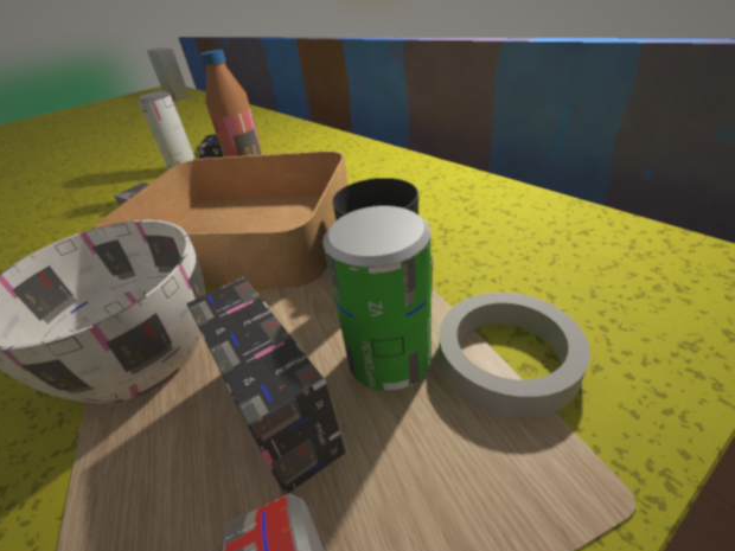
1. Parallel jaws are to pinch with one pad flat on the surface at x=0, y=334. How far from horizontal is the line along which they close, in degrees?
7°.
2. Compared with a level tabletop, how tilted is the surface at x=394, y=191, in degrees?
89°.
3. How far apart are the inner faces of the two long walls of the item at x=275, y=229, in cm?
21 centimeters.
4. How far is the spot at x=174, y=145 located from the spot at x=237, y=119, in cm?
20 centimeters.
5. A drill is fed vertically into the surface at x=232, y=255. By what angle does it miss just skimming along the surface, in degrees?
0°.
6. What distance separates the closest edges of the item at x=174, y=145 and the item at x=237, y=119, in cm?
13 centimeters.
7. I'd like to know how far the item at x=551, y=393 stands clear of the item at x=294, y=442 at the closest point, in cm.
9 centimeters.
